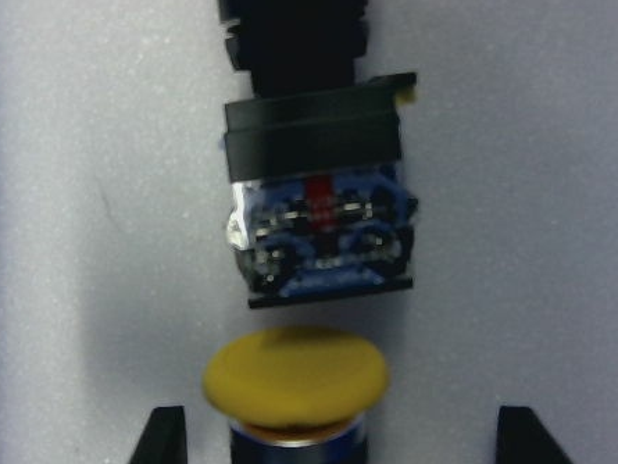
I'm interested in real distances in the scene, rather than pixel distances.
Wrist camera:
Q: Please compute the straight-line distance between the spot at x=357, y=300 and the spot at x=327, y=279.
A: 3.4cm
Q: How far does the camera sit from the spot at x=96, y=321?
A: 15.4cm
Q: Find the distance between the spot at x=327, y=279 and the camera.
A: 12.3cm
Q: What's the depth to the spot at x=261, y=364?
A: 13.6cm
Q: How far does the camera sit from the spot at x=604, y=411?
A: 16.0cm
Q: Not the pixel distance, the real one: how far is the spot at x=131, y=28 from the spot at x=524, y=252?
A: 10.4cm
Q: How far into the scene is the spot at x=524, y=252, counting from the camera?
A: 15.3cm
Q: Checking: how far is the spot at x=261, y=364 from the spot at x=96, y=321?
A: 4.5cm
